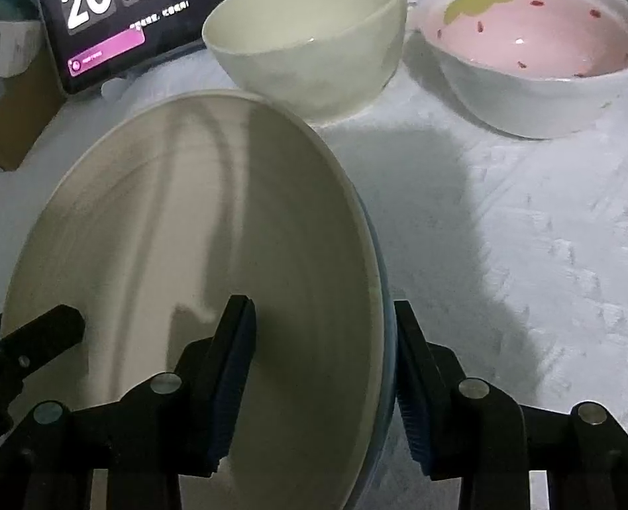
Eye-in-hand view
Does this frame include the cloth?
Yep.
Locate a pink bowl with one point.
column 538, row 53
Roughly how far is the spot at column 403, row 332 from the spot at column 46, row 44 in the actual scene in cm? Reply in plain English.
Roughly 42.6 centimetres.
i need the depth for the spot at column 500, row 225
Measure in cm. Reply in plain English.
Looks like 16.4 centimetres.
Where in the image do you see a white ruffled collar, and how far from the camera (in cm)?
I can't tell, because I don't see any white ruffled collar.
